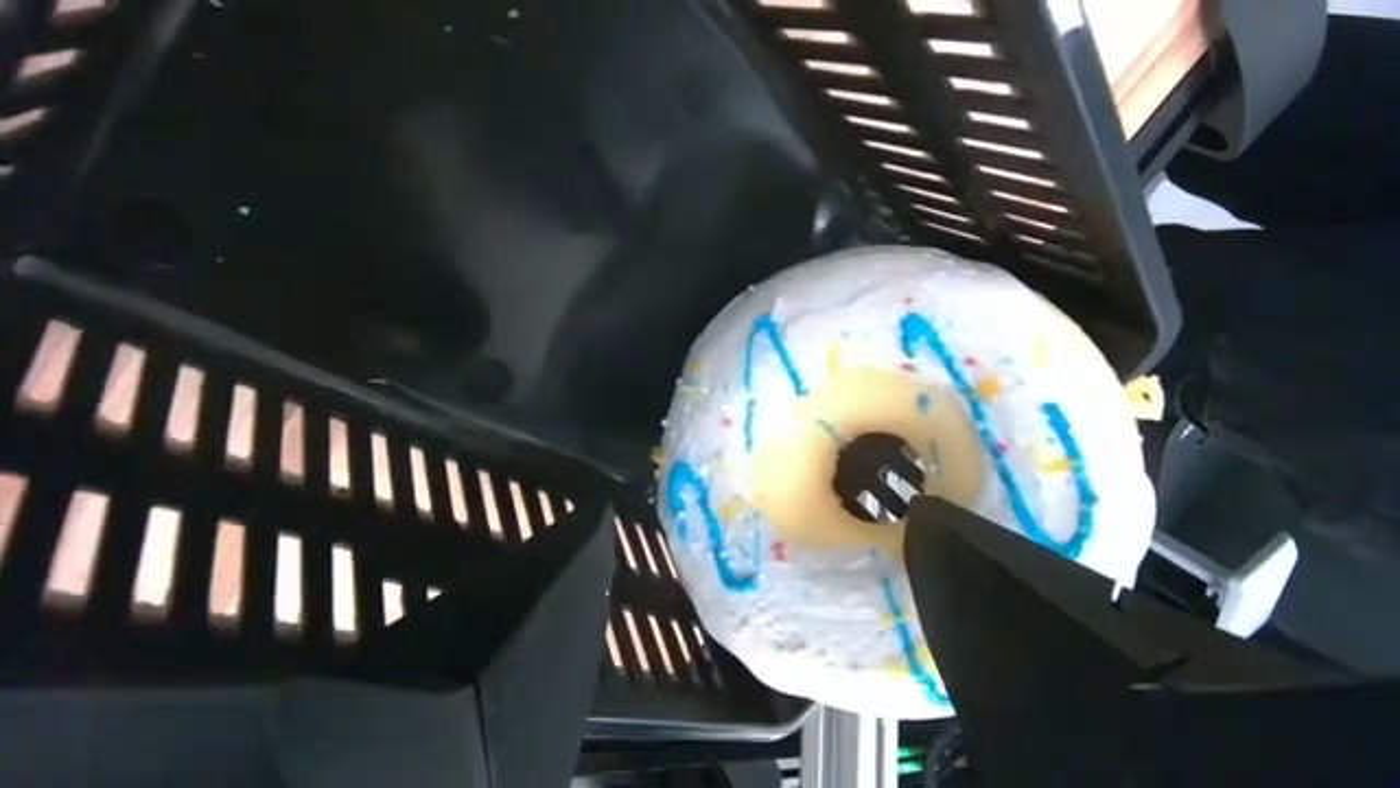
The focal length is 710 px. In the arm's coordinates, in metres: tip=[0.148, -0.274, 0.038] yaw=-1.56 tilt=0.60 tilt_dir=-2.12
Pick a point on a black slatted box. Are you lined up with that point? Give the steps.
Black slatted box: at (261, 458)
Where the gripper would land, going straight down: (715, 462)
Error right in the picture: about -0.064 m
Error up in the picture: about 0.016 m
Picture right, in the arm's axes = (cos(yaw), sin(yaw)) = (cos(-1.56), sin(-1.56)) = (0.011, -1.000)
Picture up, in the arm's axes = (-sin(yaw), cos(yaw)) = (1.000, 0.011)
Move = error right * picture right + error up * picture up = -0.064 * (0.011, -1.000) + 0.016 * (1.000, 0.011) = (0.015, 0.064) m
Target = tip + move = (0.148, -0.274) + (0.015, 0.064) = (0.163, -0.210) m
Length of the move = sqrt(0.015^2 + 0.064^2) = 0.066 m
Lined up (within 0.02 m)? 0.066 >= 0.02, so no
